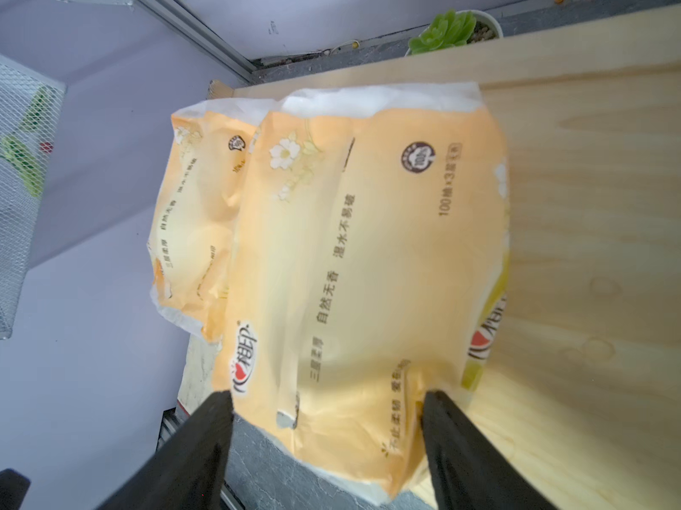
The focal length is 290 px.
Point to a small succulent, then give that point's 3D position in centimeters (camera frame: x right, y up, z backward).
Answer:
[450,25], at (9.5, 18.7, -25.1)

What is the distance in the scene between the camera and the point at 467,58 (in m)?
0.132

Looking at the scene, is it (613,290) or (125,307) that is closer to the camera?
(613,290)

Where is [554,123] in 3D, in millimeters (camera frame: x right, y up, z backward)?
(79, 46, -109)

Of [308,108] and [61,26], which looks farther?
[61,26]

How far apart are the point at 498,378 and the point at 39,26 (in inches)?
24.20

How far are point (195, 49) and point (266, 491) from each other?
71.3cm

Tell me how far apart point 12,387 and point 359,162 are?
24.39 inches

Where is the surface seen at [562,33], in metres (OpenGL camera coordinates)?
(0.084, 0.079, -0.112)

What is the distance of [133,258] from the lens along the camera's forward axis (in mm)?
500

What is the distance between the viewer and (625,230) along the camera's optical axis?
97mm

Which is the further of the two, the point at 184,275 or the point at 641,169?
the point at 184,275

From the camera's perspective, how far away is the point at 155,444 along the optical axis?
1.991 feet

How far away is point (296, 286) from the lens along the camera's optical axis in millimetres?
103

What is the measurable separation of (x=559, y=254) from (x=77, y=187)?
58.6 centimetres

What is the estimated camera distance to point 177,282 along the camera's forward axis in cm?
15.6

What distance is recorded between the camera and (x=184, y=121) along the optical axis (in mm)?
184

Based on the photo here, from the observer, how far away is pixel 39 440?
0.441m
